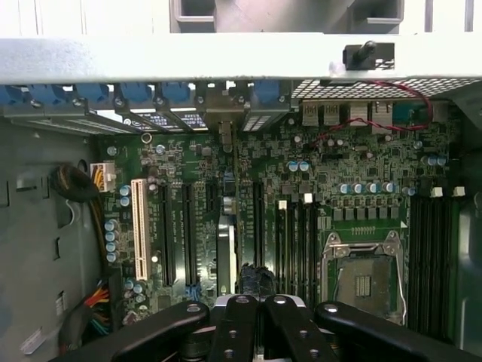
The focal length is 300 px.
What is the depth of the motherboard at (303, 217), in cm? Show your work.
True span ≈ 27.2 cm
Edges: (106, 218), (410, 217)
Span in the image = √((410 − 106)² + (218 − 217)²) = 304 px
Distance = focal length × true span ÷ span in the image = 300 × 27.2 ÷ 304 = 26.8 cm
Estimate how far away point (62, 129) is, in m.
0.20
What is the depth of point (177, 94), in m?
0.14
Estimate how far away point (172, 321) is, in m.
0.09
